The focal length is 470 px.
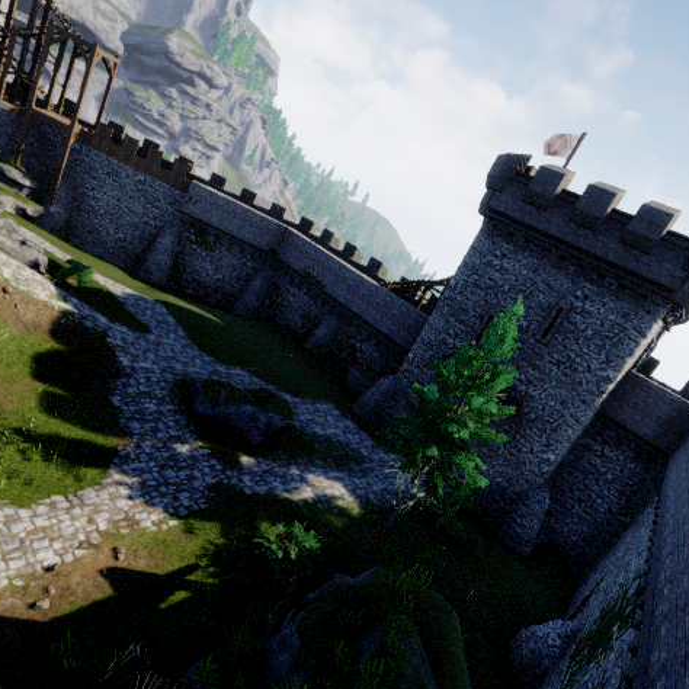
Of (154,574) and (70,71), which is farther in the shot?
(70,71)

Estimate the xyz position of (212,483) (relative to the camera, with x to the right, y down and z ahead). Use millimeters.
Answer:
(-4831, 5099, 17160)

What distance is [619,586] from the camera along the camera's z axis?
14826 mm

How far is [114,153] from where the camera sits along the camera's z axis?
36369 mm

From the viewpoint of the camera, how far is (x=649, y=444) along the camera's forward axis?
22.7 m

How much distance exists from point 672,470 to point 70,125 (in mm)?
42397

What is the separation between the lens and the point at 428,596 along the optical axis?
14.0m

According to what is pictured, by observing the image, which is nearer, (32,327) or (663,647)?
(663,647)

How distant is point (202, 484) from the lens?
1687cm

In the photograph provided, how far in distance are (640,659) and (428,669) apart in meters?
5.76

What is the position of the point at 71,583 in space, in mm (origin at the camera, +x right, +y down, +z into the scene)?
(-6911, 6064, 11879)

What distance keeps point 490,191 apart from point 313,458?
16.8 metres

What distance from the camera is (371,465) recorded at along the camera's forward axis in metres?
24.0

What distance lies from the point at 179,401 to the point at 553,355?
18.0m

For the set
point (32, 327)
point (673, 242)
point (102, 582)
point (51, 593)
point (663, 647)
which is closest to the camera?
point (663, 647)

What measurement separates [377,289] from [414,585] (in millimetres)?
21963

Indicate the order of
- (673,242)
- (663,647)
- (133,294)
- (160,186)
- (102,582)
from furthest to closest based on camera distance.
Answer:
(160,186) > (133,294) > (673,242) > (102,582) > (663,647)

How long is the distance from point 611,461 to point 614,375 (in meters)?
5.35

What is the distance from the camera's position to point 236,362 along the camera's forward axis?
26.9 m

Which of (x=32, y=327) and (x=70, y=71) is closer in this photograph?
(x=32, y=327)

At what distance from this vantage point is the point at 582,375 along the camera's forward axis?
22.3 metres

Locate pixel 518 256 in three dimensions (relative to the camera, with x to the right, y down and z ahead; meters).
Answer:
(9.14, -4.63, 24.35)

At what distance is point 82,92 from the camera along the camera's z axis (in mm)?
33923
